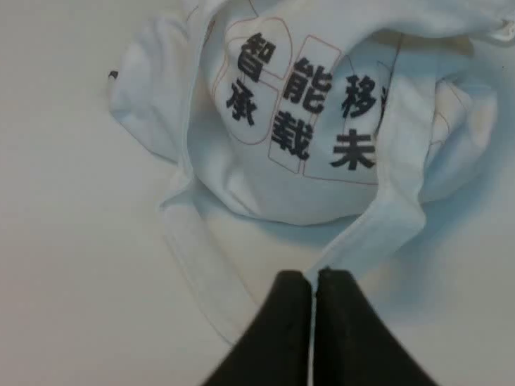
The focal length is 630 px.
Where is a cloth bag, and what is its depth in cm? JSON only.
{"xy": [301, 88], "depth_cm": 25.3}
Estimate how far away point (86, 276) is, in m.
0.282
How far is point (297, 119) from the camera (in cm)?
25.8
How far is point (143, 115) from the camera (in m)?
0.345
